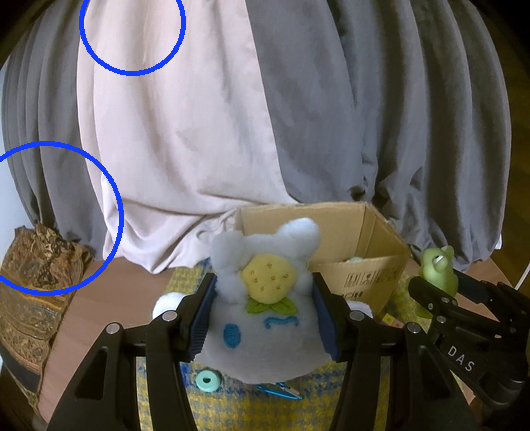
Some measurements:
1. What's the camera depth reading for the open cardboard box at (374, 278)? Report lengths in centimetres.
22.7 cm
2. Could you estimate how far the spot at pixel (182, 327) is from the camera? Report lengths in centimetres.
6.9 cm
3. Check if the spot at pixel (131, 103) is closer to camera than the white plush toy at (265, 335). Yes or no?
no
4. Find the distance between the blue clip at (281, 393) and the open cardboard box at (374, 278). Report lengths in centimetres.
19.1 cm
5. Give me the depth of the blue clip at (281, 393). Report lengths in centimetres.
19.8 cm
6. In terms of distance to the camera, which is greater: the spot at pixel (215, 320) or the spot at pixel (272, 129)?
the spot at pixel (272, 129)
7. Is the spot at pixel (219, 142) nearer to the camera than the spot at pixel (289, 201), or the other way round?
the spot at pixel (219, 142)
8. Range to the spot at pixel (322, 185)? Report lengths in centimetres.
44.8 cm
